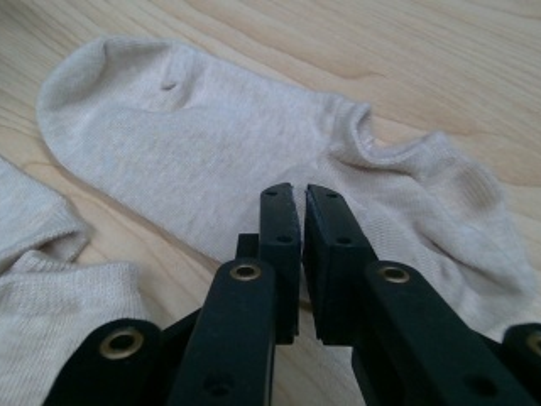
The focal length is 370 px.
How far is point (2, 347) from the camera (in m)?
0.093
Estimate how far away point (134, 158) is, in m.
0.131
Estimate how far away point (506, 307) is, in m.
0.094
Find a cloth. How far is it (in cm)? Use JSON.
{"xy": [169, 127], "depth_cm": 13.5}
